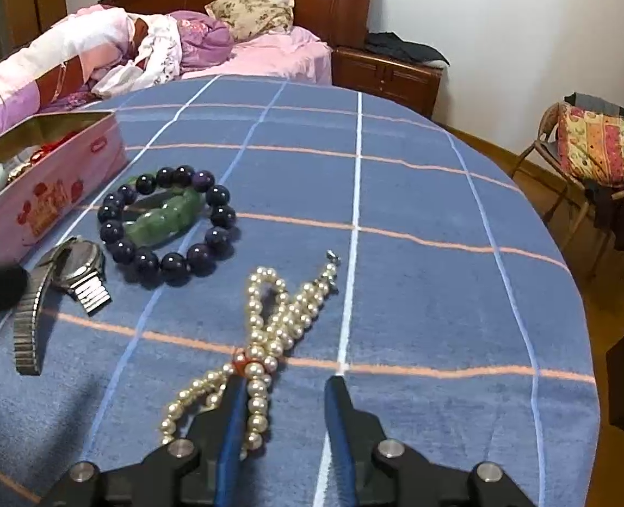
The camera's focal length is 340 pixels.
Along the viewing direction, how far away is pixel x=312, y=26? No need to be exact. roughly 148 cm
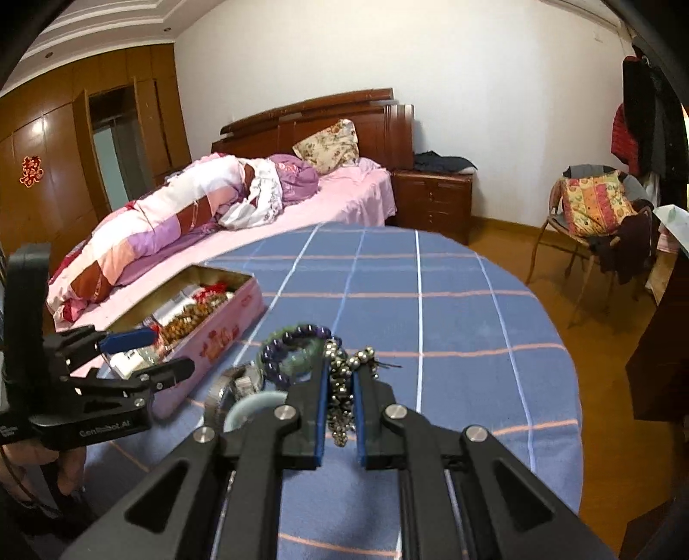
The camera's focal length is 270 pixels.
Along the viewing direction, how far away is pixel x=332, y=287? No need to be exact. roughly 35 cm
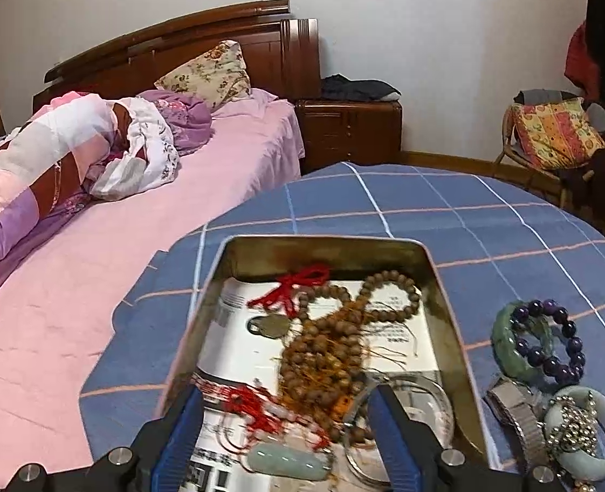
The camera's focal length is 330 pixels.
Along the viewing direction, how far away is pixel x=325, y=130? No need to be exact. roughly 165 cm
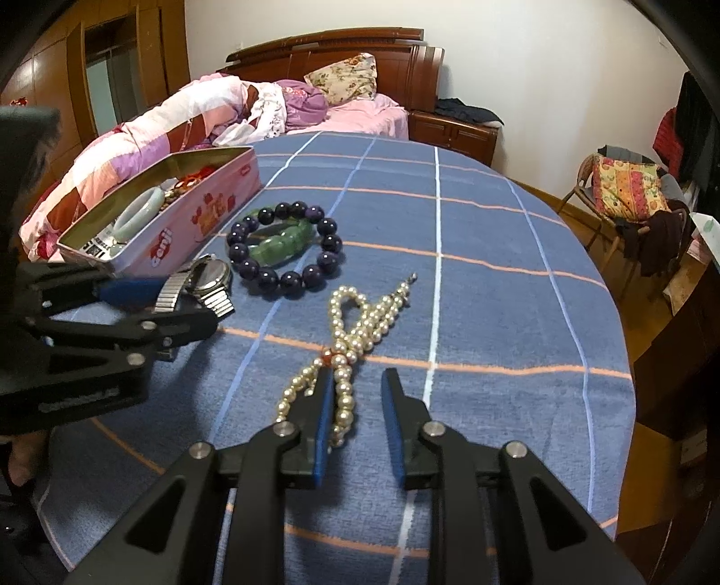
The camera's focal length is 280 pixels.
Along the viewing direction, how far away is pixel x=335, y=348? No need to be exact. roughly 13 cm
